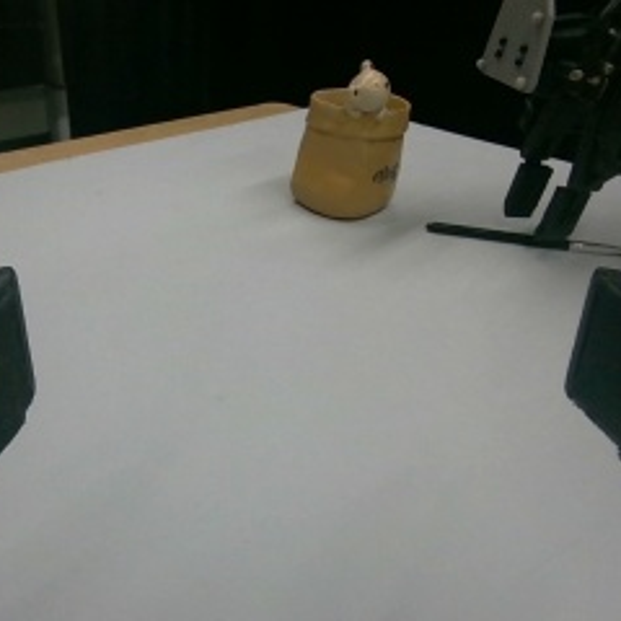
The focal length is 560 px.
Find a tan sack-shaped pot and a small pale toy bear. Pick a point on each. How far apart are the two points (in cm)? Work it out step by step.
Tan sack-shaped pot: pixel (350, 146), depth ≈ 39.0 cm
Small pale toy bear: pixel (368, 86), depth ≈ 36.2 cm
Difference in the image plane ≈ 3.1 cm
Depth difference = 39.0 - 36.2 = 2.8 cm
Total distance = sqrt(difference in the image plane^2 + depth difference^2) = sqrt(3.1^2 + 2.8^2) = 4.2 cm
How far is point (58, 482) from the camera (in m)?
0.201
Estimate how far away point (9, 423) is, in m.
0.083
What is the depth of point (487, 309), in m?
0.327
